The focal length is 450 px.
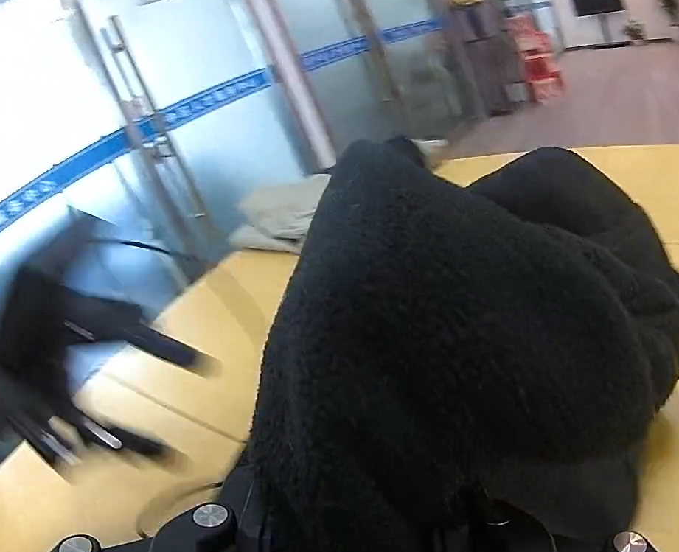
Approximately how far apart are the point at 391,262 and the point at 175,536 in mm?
60

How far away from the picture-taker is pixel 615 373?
0.073m

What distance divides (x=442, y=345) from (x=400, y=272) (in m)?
0.014

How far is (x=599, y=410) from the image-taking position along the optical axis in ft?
0.235

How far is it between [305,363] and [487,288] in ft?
0.108

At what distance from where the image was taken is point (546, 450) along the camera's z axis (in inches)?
2.81

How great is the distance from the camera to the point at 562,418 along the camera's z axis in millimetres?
71

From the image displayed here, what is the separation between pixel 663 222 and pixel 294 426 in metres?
0.537

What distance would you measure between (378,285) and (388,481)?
0.108 feet

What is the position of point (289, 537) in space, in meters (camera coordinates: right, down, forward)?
(-0.009, 0.046, 0.071)

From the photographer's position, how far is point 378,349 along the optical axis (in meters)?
0.072

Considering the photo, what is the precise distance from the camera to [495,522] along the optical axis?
0.067 m

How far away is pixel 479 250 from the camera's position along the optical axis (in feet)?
0.248

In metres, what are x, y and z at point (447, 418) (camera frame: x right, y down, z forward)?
(0.018, 0.023, 0.071)

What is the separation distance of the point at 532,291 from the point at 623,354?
0.077 ft

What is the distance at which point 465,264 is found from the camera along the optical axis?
0.244ft

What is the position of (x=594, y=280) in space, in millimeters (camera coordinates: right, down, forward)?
(48, 0, 75)

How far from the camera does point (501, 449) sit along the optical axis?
7.2 cm
